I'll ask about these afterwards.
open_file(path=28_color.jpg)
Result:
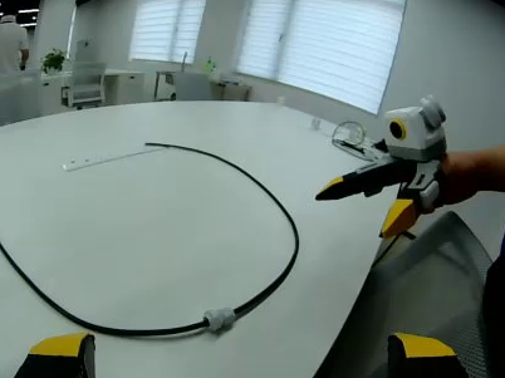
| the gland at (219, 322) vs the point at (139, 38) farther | The point at (139, 38) |
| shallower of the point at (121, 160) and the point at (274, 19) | The point at (121, 160) |
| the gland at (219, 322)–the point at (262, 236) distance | 19.8 centimetres |
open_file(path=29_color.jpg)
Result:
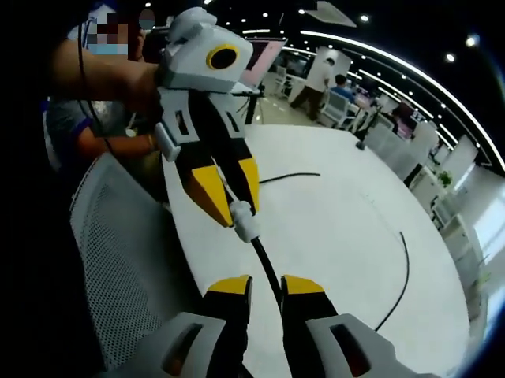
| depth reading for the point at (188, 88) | 11.4 centimetres |
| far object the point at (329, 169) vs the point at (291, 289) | The point at (329, 169) |
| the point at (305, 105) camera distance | 337.6 centimetres |
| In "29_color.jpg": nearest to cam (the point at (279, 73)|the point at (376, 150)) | The point at (376, 150) |
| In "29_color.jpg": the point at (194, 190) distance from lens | 11.4 centimetres |
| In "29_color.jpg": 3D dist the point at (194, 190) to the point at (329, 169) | 55.8 centimetres |
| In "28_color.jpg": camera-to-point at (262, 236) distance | 43.0 centimetres |
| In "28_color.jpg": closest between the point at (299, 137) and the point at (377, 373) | The point at (377, 373) |
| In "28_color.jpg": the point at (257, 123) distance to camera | 124.3 centimetres |
